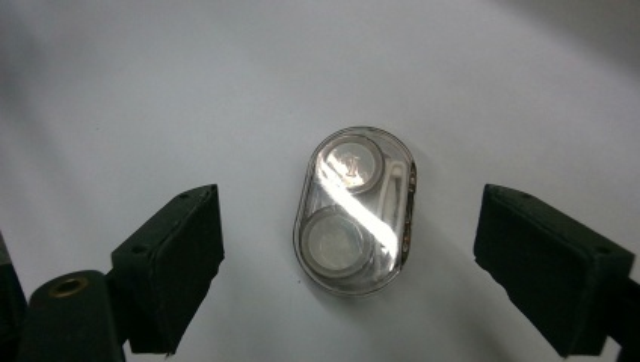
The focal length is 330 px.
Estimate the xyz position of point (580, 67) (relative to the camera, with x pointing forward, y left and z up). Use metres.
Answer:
(0.144, -0.116, 0.050)

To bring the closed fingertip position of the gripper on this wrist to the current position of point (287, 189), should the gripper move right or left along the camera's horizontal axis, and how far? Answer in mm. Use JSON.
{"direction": "left", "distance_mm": 22}

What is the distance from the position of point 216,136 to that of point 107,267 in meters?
0.07

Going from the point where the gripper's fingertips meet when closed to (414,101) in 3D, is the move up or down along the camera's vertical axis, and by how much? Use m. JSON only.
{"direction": "up", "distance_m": 0.042}

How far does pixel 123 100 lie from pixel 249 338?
13.3cm

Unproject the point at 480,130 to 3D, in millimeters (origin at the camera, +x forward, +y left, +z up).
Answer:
(138, -68, 21)

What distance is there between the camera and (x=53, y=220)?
0.14m

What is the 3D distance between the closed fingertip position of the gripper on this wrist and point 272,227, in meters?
0.04

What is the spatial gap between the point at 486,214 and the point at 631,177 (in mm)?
84

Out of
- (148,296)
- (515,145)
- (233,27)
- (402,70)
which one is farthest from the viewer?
(233,27)

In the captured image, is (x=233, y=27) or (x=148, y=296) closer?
(x=148, y=296)

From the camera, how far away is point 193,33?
179 mm

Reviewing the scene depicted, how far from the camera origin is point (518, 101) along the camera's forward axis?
14.1 centimetres

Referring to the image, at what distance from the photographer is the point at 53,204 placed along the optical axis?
0.15m

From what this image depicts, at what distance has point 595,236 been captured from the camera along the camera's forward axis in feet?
0.21

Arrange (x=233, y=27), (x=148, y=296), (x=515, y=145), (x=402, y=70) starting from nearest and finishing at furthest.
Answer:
(x=148, y=296)
(x=515, y=145)
(x=402, y=70)
(x=233, y=27)

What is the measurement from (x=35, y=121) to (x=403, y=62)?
188 mm

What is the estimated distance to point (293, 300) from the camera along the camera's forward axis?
12.1 cm

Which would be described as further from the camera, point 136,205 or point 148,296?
point 136,205

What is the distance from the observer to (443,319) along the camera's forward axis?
0.371ft

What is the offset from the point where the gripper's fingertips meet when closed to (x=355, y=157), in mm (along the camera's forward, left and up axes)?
(12, -5, 15)

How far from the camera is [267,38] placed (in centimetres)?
17.1

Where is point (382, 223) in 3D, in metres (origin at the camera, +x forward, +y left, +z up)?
(0.115, -0.022, -0.015)

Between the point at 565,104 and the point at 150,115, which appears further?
the point at 150,115

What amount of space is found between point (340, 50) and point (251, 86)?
0.05m

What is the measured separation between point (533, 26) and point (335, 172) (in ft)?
0.41

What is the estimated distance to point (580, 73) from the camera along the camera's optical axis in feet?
0.47
